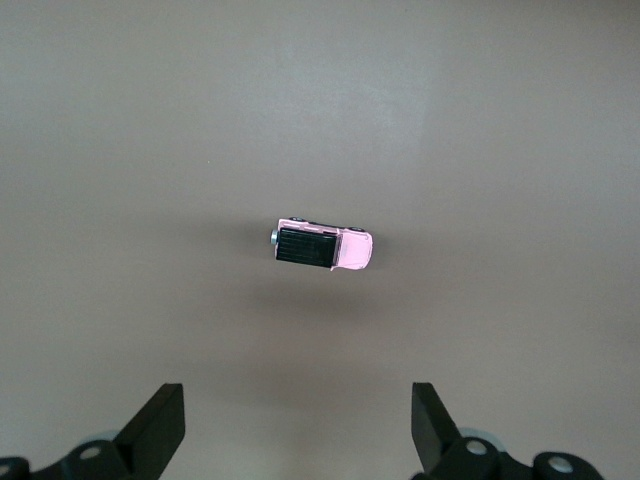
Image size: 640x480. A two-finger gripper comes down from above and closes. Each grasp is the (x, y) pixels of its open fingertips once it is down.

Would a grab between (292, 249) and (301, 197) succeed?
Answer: No

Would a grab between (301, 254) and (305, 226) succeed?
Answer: No

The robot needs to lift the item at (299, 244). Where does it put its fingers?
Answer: [[317, 268], [326, 218]]

